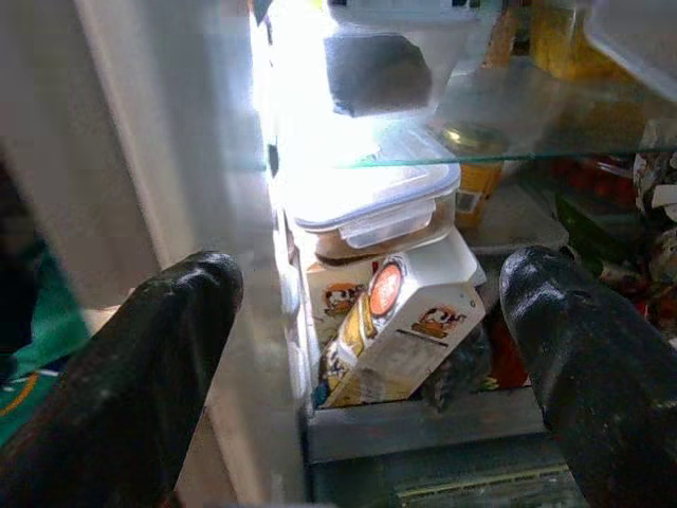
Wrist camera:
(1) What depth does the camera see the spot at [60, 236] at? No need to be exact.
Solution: From where the picture was taken, the spot at [60, 236] is about 4 inches away.
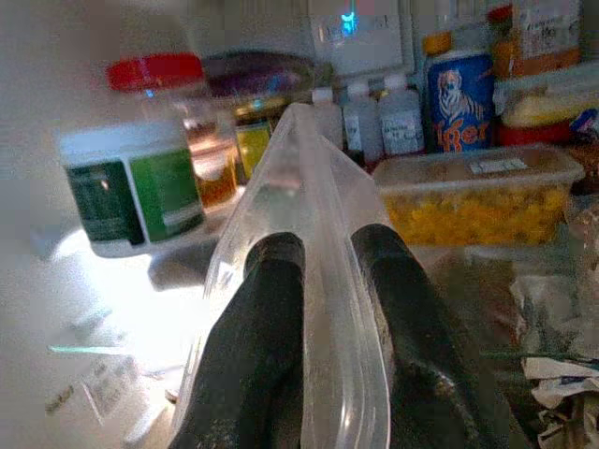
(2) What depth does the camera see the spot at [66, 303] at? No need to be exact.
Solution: From where the picture was taken, the spot at [66, 303] is about 12 inches away.
